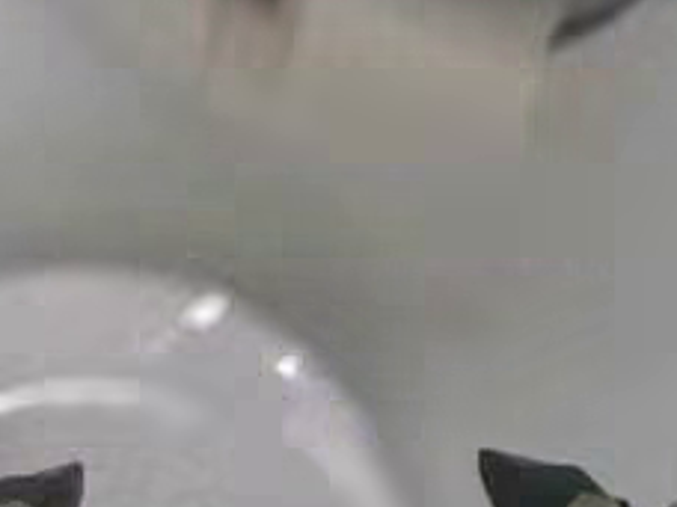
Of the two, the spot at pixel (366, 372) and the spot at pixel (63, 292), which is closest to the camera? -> spot at pixel (63, 292)
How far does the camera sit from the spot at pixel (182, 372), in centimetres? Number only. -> 43.2
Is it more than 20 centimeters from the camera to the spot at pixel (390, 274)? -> Yes.
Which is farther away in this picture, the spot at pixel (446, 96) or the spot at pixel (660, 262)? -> spot at pixel (660, 262)
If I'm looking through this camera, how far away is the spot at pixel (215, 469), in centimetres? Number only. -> 44.2
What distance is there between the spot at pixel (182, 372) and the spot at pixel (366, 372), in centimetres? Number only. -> 9.9
